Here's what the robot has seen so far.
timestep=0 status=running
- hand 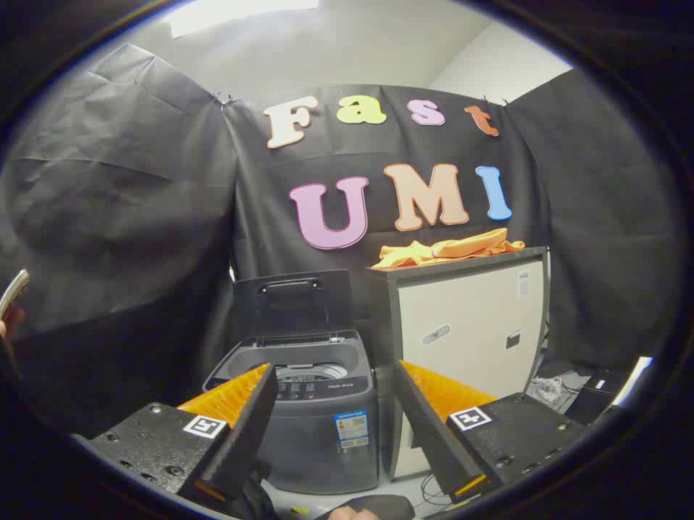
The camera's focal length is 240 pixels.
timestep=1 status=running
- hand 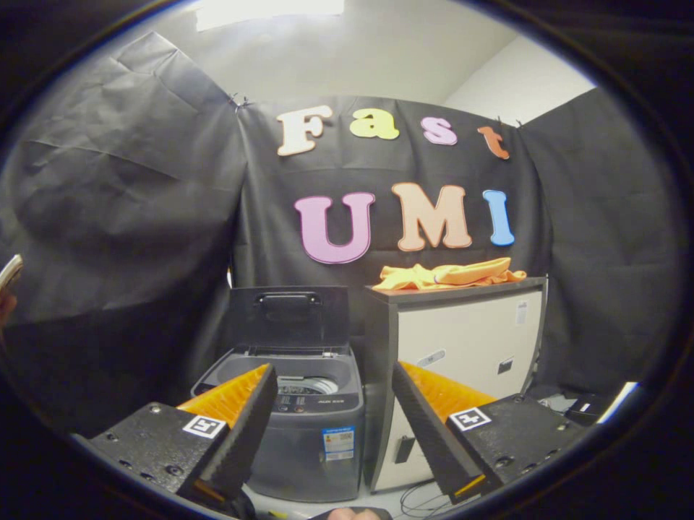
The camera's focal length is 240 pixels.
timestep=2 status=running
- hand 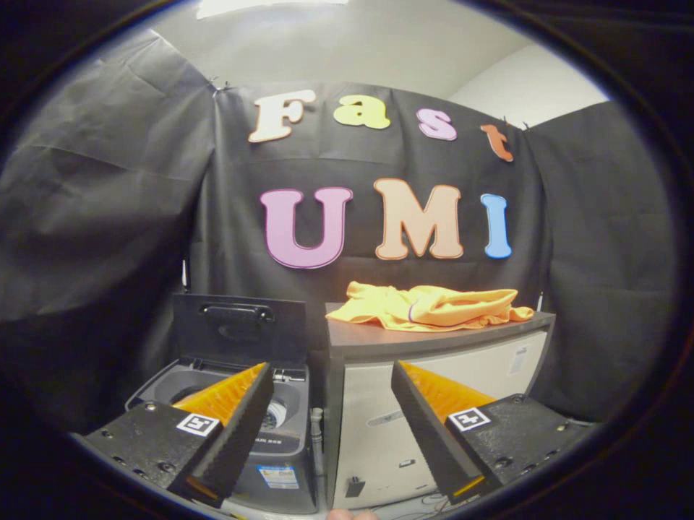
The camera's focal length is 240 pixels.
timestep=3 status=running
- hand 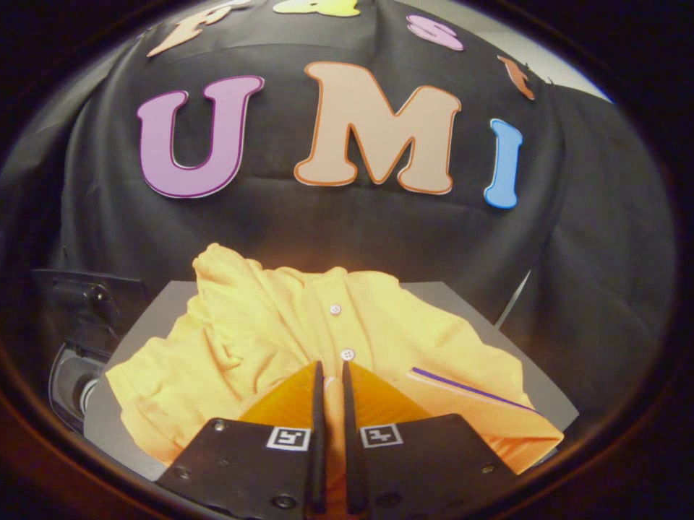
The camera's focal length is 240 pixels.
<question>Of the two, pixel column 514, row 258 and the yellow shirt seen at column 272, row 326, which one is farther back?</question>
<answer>pixel column 514, row 258</answer>
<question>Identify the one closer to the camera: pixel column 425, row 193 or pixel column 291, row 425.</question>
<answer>pixel column 291, row 425</answer>
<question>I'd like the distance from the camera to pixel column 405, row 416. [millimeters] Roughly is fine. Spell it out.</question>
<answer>seventy-seven millimetres</answer>
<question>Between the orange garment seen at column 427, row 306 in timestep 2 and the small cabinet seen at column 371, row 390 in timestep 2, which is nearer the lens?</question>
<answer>the small cabinet</answer>
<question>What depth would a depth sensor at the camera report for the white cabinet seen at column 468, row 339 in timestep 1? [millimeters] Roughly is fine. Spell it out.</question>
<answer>three hundred sixty-six millimetres</answer>
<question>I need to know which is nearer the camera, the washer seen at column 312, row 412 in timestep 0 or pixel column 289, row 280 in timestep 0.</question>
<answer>the washer seen at column 312, row 412 in timestep 0</answer>
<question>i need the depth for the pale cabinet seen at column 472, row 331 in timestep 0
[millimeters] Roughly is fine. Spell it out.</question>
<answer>three hundred eighty-two millimetres</answer>
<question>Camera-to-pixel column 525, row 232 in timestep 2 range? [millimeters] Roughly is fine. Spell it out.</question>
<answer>eight hundred forty-seven millimetres</answer>
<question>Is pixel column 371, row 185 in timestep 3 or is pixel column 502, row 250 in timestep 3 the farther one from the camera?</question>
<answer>pixel column 502, row 250 in timestep 3</answer>
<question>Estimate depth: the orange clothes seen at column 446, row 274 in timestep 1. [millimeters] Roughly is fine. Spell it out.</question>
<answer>three hundred ninety-five millimetres</answer>
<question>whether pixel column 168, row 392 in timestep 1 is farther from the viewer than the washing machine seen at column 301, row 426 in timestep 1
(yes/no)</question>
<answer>yes</answer>
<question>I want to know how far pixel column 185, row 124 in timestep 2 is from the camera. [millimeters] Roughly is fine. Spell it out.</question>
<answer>five hundred thirty-one millimetres</answer>
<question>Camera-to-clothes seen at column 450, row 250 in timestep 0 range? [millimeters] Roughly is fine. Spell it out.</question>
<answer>three hundred ninety-five millimetres</answer>
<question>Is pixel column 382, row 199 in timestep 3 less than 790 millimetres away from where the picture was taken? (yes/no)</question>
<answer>yes</answer>
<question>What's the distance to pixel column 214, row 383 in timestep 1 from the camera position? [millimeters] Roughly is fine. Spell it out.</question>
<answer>four hundred nine millimetres</answer>
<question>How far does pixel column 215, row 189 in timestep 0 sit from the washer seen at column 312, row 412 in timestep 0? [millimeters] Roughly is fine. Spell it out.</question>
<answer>seven hundred ninety-three millimetres</answer>
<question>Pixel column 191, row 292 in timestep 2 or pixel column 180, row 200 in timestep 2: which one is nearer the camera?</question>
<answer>pixel column 180, row 200 in timestep 2</answer>
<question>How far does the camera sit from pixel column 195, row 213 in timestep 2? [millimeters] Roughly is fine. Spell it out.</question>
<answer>six hundred forty-four millimetres</answer>
